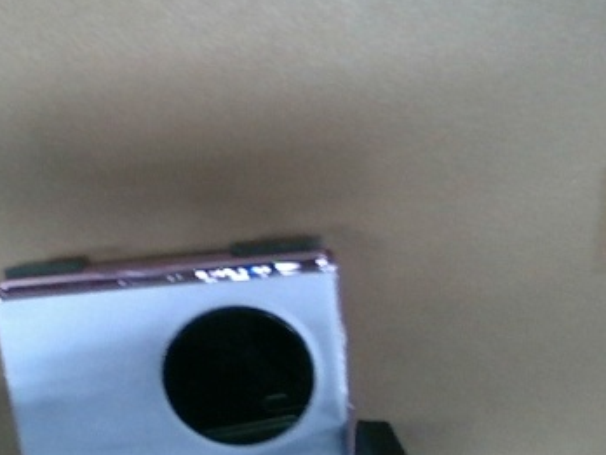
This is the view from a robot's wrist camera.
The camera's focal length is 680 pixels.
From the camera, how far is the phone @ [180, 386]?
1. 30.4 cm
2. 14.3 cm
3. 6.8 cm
2.

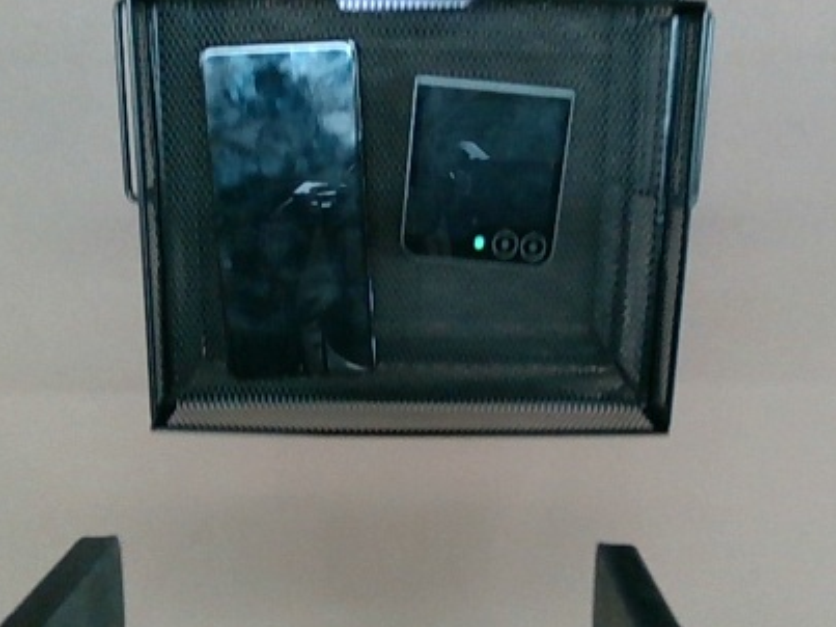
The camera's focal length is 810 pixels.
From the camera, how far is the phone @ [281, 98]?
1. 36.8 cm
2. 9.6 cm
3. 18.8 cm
1.

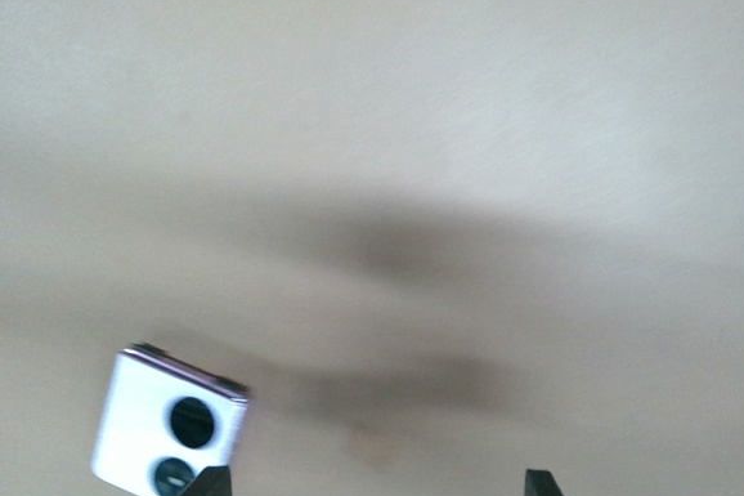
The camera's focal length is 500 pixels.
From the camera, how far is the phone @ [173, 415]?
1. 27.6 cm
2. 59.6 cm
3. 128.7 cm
1.

